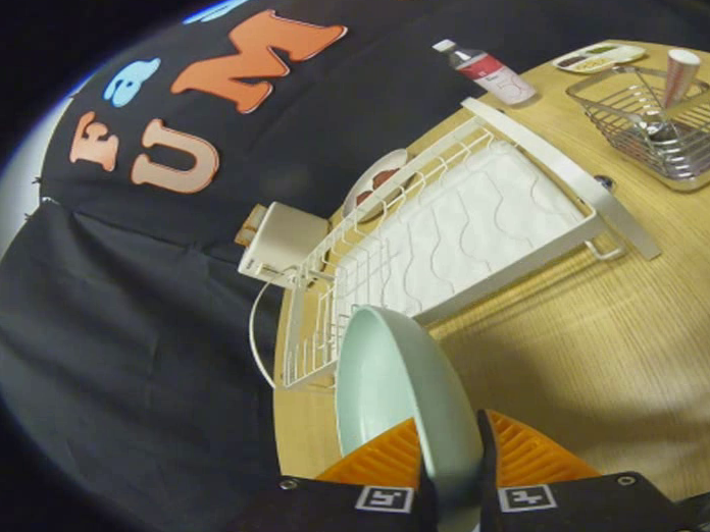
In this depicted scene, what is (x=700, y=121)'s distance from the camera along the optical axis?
13.2 centimetres

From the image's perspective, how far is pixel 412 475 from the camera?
0.079m

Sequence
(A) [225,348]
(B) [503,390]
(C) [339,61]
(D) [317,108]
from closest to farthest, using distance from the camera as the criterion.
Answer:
(B) [503,390] → (C) [339,61] → (D) [317,108] → (A) [225,348]

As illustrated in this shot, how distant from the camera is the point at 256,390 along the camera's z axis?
1082mm

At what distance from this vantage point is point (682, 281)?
13.1cm

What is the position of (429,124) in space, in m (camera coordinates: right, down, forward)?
(0.149, -0.377, 0.696)

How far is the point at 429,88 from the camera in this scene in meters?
0.621

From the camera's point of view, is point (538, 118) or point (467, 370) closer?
point (467, 370)

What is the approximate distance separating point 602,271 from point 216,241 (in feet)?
3.649

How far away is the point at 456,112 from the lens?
0.622 m

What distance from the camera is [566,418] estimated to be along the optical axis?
15.6 cm

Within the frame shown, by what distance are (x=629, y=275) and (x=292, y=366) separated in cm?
40.9

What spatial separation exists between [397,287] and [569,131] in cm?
29.4

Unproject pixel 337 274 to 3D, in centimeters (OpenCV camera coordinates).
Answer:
(-3.2, 1.7, 58.9)

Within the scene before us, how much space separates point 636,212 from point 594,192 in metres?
0.095

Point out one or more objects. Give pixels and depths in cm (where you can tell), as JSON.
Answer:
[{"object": "cord", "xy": [255, 327]}, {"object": "wooden table", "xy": [704, 328], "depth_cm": 10.7}, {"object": "upright paper cup", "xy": [680, 74]}, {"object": "red label", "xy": [489, 66], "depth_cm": 37.1}, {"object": "small flat dish", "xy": [599, 57]}, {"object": "wire basket", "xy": [668, 134]}]

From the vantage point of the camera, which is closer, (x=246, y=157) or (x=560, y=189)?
(x=560, y=189)

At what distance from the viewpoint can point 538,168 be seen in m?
0.297
